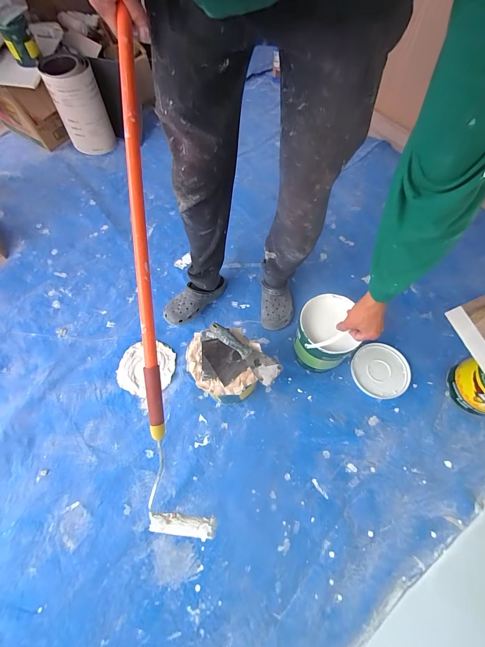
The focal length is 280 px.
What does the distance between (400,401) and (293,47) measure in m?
0.86

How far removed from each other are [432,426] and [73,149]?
6.056 feet

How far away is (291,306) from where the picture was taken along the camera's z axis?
95.7cm

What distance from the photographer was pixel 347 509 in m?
0.73

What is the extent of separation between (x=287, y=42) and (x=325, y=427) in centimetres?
83.5

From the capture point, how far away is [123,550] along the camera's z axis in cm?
72.2

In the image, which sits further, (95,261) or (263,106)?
(263,106)

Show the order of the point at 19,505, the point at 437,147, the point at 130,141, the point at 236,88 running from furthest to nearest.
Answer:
the point at 19,505, the point at 236,88, the point at 130,141, the point at 437,147

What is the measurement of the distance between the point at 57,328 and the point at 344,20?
3.529 feet

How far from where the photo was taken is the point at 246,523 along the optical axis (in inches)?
28.68

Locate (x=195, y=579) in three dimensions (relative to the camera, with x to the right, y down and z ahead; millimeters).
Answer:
(-115, 626, 691)

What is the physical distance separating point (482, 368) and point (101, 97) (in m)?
1.71

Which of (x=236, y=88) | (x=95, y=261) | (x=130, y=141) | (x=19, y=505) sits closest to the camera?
(x=130, y=141)

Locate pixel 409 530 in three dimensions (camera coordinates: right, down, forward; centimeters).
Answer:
(41.6, 51.6, 70.4)

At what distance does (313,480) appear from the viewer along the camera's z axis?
2.502ft

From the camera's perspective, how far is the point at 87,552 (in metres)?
0.72

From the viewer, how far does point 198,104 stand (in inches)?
18.87

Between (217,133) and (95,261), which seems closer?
(217,133)

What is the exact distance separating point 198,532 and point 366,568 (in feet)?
1.62

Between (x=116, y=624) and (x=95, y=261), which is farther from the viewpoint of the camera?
(x=95, y=261)

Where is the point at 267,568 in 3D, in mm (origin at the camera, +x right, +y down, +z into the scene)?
(60, 601, 692)

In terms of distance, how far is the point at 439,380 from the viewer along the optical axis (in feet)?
2.79

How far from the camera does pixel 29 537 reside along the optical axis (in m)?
0.74
